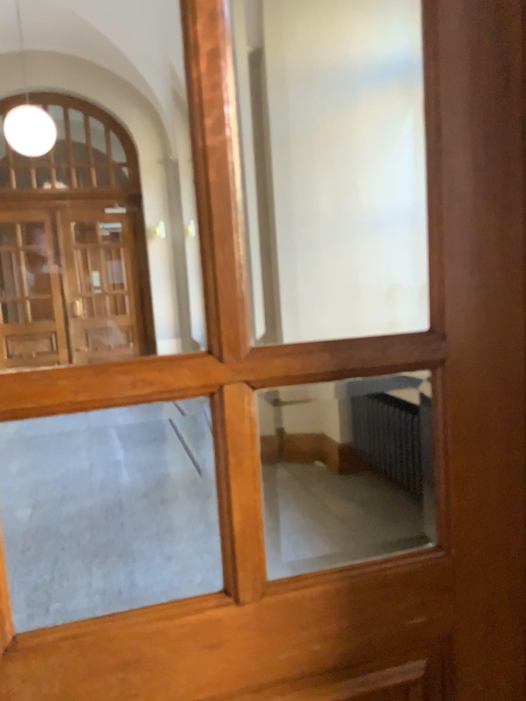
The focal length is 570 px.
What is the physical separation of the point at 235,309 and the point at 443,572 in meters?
0.58

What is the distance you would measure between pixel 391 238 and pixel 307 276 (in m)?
0.72

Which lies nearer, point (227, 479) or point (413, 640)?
point (227, 479)

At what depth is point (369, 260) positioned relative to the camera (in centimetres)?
447

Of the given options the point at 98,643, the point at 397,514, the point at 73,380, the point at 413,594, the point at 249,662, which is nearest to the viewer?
the point at 73,380

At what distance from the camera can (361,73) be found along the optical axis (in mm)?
4270

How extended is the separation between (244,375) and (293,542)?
2693mm

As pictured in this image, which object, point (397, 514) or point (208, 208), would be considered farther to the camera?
point (397, 514)

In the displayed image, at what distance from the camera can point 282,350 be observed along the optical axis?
89cm

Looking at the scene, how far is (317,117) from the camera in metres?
4.37

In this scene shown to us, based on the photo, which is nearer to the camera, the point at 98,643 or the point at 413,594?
the point at 98,643

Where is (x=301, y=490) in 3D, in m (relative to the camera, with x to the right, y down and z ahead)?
(0.28, 1.04, 4.02)

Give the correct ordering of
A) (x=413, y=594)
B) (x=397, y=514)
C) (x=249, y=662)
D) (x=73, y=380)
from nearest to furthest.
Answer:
1. (x=73, y=380)
2. (x=249, y=662)
3. (x=413, y=594)
4. (x=397, y=514)

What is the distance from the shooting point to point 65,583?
3.05 metres

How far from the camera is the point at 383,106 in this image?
427 cm

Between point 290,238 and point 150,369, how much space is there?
3.82 meters

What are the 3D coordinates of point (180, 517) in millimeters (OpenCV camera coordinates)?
(-520, 1122, 3668)

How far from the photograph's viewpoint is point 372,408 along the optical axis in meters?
3.90

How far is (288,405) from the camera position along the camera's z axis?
15.6ft

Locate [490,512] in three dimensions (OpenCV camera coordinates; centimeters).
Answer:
(40, 30, 100)

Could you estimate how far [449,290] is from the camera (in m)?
0.93

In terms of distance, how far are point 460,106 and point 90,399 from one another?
721 millimetres

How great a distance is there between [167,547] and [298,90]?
3385 mm
